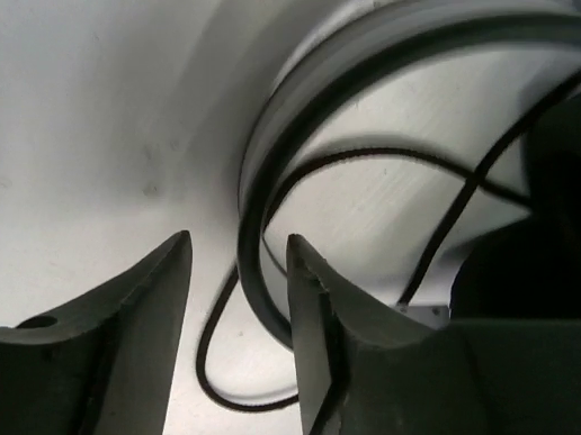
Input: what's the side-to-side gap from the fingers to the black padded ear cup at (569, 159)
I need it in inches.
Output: Right by 4.8 inches.
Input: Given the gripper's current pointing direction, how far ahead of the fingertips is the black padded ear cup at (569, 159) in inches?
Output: 1.2 inches.
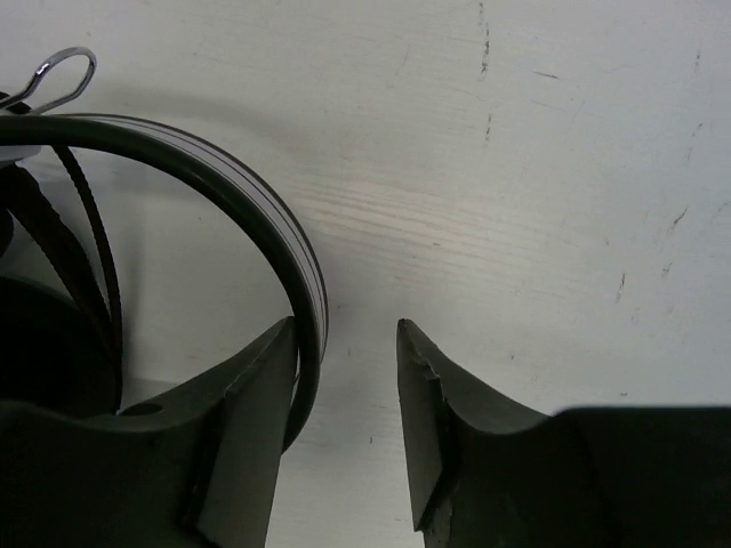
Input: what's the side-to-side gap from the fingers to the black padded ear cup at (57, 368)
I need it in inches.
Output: Left by 5.7 inches.
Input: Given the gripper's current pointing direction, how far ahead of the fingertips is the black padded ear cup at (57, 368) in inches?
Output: 0.8 inches.
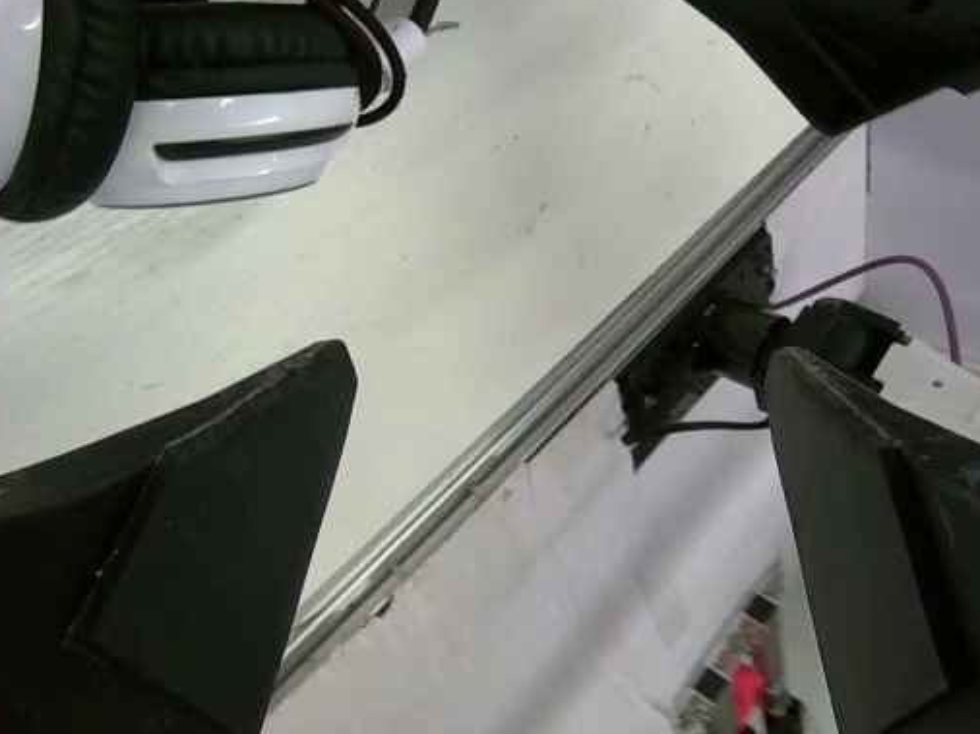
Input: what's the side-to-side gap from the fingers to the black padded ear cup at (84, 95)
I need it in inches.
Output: Left by 4.2 inches.
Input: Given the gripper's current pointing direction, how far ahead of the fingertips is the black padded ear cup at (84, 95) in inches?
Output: 2.2 inches.
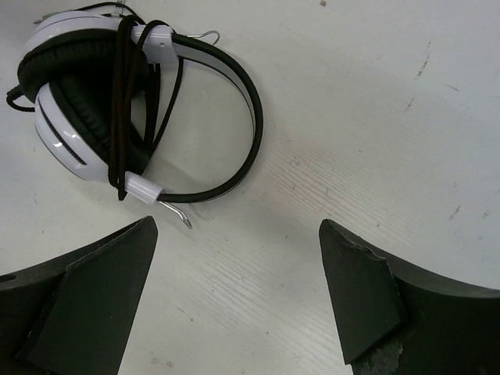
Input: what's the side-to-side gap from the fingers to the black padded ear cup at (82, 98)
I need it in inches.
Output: Left by 4.7 inches.
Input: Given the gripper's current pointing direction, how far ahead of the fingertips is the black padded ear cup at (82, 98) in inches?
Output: 4.4 inches.
